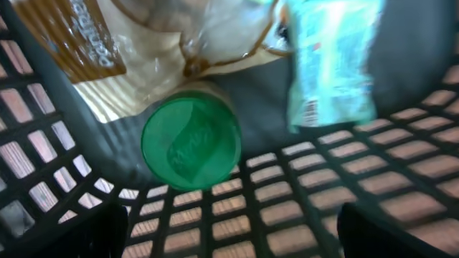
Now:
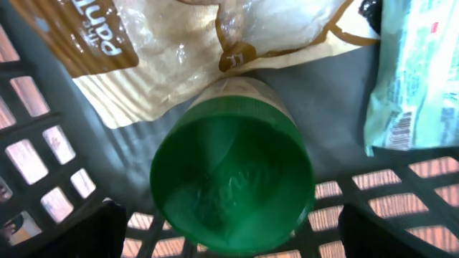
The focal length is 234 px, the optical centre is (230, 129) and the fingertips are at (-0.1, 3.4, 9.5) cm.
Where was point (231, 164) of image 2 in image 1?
[190, 130]
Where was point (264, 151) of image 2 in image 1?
[209, 121]
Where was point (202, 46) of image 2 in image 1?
[171, 60]
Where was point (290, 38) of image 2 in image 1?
[232, 52]
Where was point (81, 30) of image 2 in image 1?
[83, 49]
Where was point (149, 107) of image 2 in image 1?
[133, 105]
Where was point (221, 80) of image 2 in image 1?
[186, 83]
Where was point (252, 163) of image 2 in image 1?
[202, 127]
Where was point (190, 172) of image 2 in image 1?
[165, 137]
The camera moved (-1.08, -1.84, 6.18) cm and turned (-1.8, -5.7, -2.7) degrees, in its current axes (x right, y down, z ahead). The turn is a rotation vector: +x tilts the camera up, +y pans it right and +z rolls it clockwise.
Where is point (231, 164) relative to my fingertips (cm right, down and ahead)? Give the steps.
Match in image 1: (190, 130)
Lens distortion: small
Without the rotation = (190, 130) rotated by (1.8, 5.7, 2.7) degrees = (214, 121)
Disparity in y = 121 - 164 = -43 px
Pixels from centre = 121 - 129 = -8 px
Depth = (focal length * move down - pixels from centre * move ahead) / disparity = (234 * (-1.84) - (-8) * 6.18) / (-43) = (-430.56 - (-49.44)) / (-43) = -381.12 / (-43) = 8.9 cm
Right of the camera = (x - centre x) * depth / focal length = (231 - 230) * 8.9 / 234 = 0.0 cm
Down from the camera = (y - centre y) * depth / focal length = (164 - 129) * 8.9 / 234 = 1.3 cm
Offset = (right, down, depth) - fingertips = (0.0, 1.3, 8.9) - (-0.1, 3.4, 9.5) = (0.1, -2.1, -0.6) cm
If I closed now, would that point be between the fingertips? no
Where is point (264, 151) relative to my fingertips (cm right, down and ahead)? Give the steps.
Match in image 1: (209, 121)
Lens distortion: small
Without the rotation = (209, 121) rotated by (1.8, 5.7, 2.7) degrees = (233, 113)
Disparity in y = 113 - 151 = -38 px
Pixels from centre = 113 - 129 = -16 px
Depth = (focal length * move down - pixels from centre * move ahead) / disparity = (234 * (-1.84) - (-16) * 6.18) / (-38) = (-430.56 - (-98.88)) / (-38) = -331.68 / (-38) = 8.7 cm
Right of the camera = (x - centre x) * depth / focal length = (264 - 230) * 8.7 / 234 = 1.3 cm
Down from the camera = (y - centre y) * depth / focal length = (151 - 129) * 8.7 / 234 = 0.8 cm
Offset = (right, down, depth) - fingertips = (1.3, 0.8, 8.7) - (-0.1, 3.4, 9.5) = (1.4, -2.6, -0.8) cm
If I closed now, would that point be between the fingertips? no
